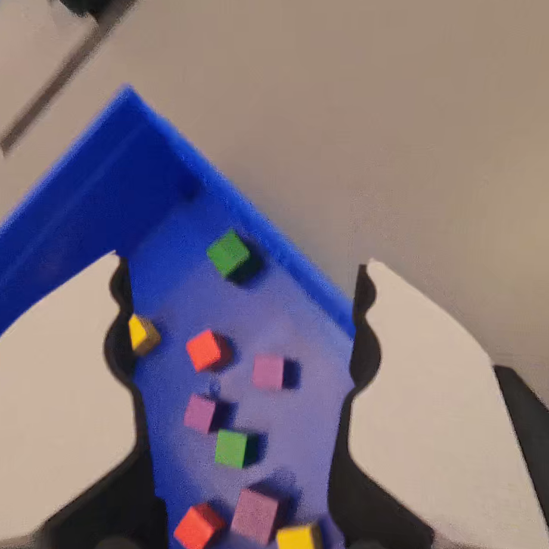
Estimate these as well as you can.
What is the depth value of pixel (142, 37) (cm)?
about 44.2 cm

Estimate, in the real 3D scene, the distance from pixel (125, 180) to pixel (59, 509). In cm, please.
about 29.3 cm

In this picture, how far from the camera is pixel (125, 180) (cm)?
about 32.8 cm

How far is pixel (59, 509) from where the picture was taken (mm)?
about 61 mm

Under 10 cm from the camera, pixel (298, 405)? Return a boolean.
false

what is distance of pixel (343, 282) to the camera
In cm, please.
about 32.2 cm

